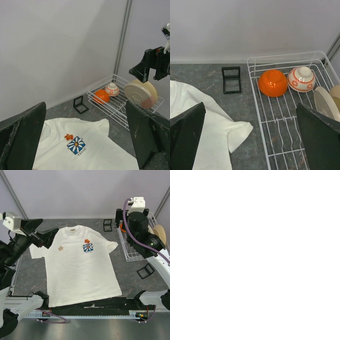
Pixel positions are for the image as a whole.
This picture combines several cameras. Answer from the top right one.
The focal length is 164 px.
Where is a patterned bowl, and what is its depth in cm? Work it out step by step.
Location: (302, 78)
Edges: (301, 66), (301, 92)
Span in pixels = 92 - 66 = 26 px
Actual span ~ 9.7 cm
Distance = focal length * actual span / span in pixels = 164 * 9.7 / 26 = 61.2 cm
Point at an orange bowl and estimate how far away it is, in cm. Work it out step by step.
Location: (272, 82)
Edges: (258, 83), (287, 83)
Span in pixels = 287 - 258 = 29 px
Actual span ~ 10.9 cm
Distance = focal length * actual span / span in pixels = 164 * 10.9 / 29 = 61.6 cm
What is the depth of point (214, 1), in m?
0.516
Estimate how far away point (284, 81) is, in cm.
60.7
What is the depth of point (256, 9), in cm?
55.0
